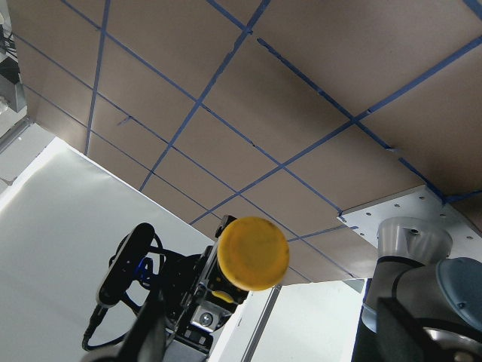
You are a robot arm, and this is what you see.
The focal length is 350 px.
Quick check: the yellow button at [253, 249] wider than 2in?
Nope
Compute the depth of the yellow button at [253, 249] in camera coordinates.
Approx. 6.5in
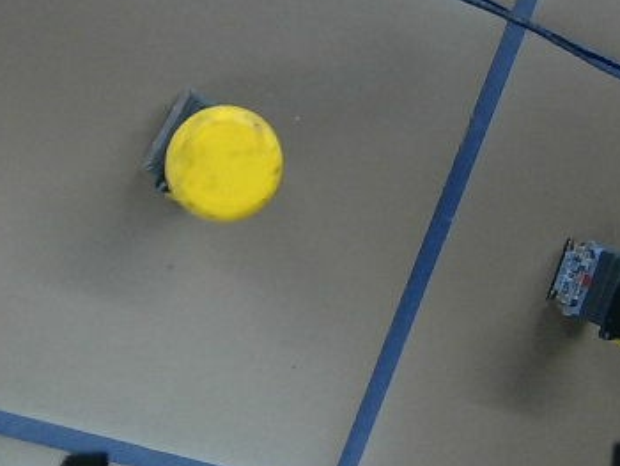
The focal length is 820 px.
Compute the depth of the yellow button in camera coordinates.
Approx. 10.4in
